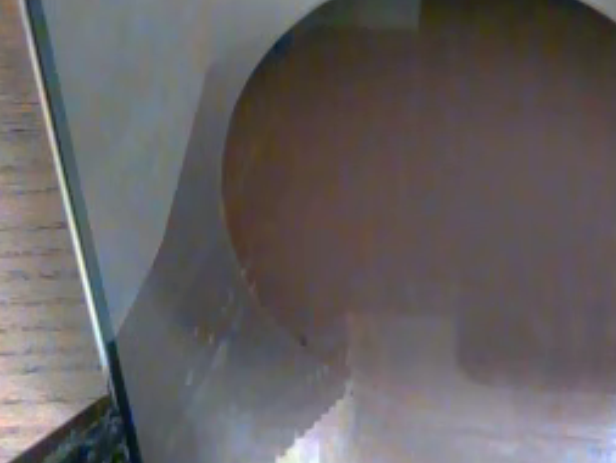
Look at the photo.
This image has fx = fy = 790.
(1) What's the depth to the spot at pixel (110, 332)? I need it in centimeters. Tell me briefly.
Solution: From the viewpoint of this photo, the spot at pixel (110, 332) is 9.0 cm away.
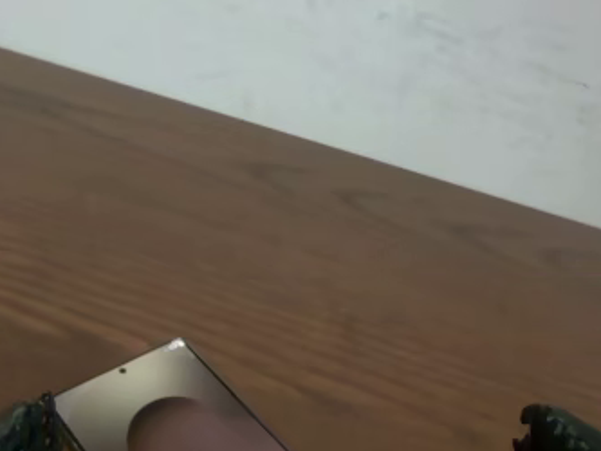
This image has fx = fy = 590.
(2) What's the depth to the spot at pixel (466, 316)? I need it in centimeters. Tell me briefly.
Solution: From the viewpoint of this photo, the spot at pixel (466, 316) is 43.0 cm away.
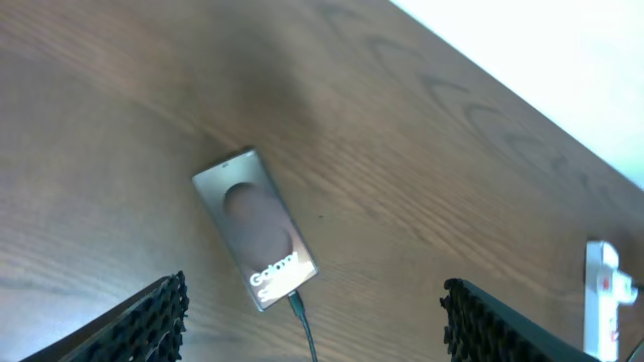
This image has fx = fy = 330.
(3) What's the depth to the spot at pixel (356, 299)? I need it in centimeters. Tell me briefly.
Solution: From the viewpoint of this photo, the spot at pixel (356, 299) is 40.1 cm away.
